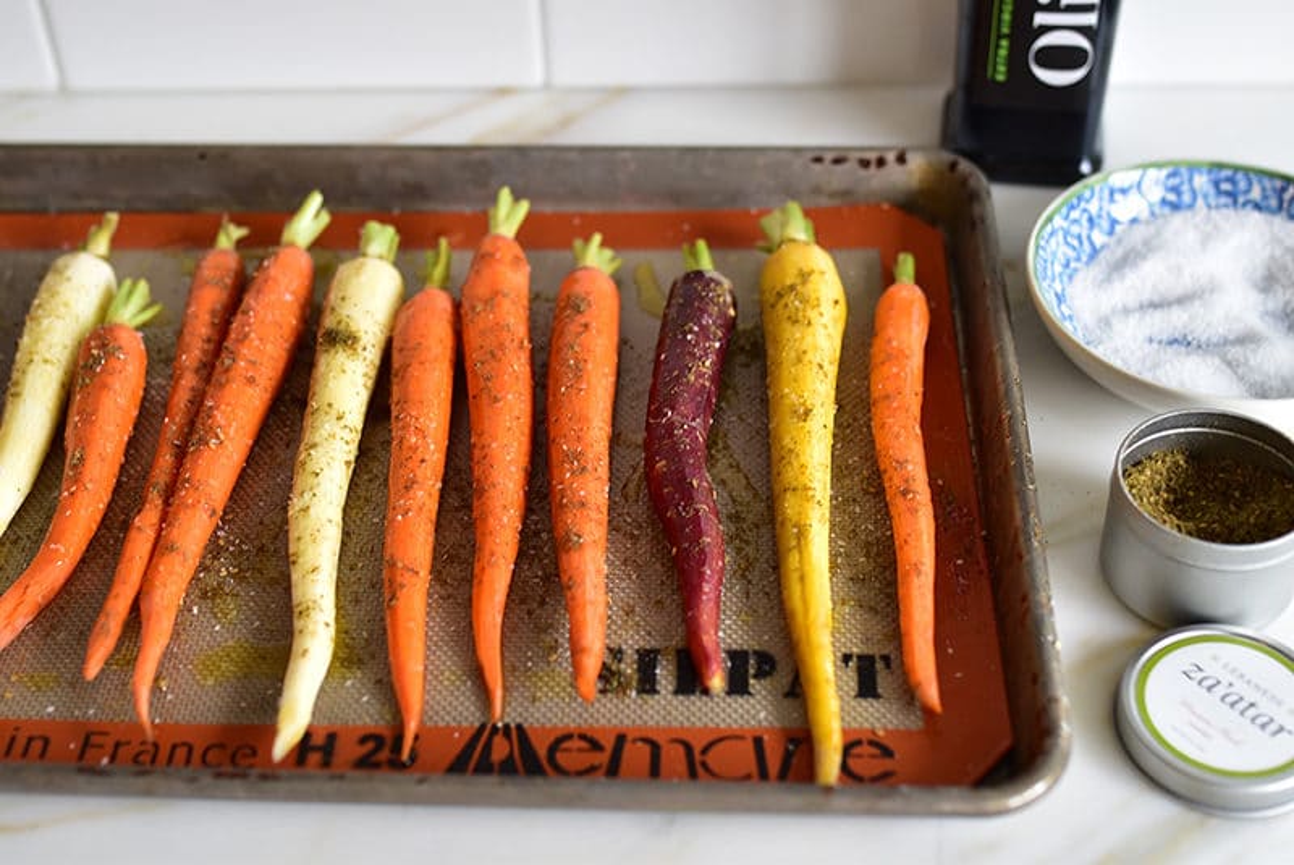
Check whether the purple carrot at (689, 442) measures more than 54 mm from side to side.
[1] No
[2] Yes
[1] No
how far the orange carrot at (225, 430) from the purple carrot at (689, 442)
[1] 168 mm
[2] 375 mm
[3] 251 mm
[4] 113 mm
[1] 168 mm
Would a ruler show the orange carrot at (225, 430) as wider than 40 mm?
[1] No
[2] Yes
[1] No
